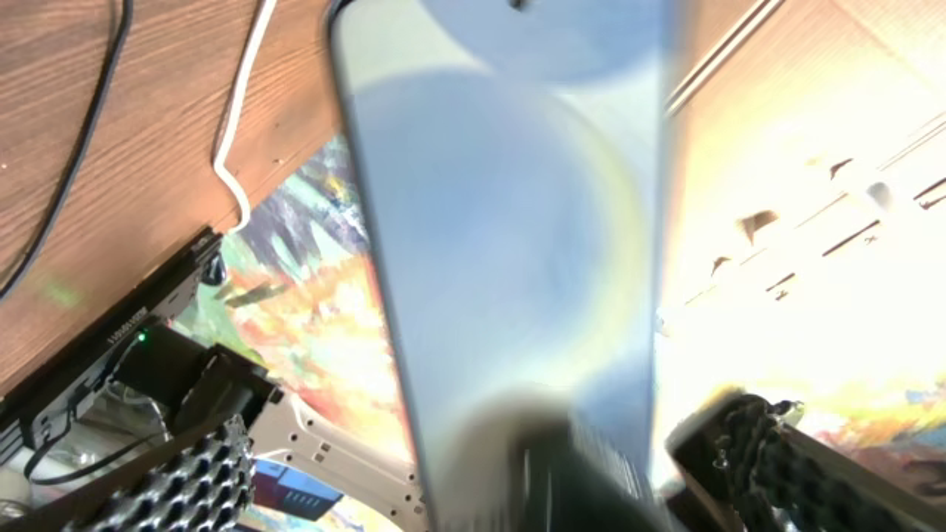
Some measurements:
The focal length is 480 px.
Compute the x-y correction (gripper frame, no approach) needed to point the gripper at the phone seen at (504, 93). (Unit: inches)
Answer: 0.3 right; 2.4 up
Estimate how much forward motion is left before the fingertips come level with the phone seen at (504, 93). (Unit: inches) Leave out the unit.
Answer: 0.9
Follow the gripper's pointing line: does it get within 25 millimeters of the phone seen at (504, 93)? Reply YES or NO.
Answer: NO
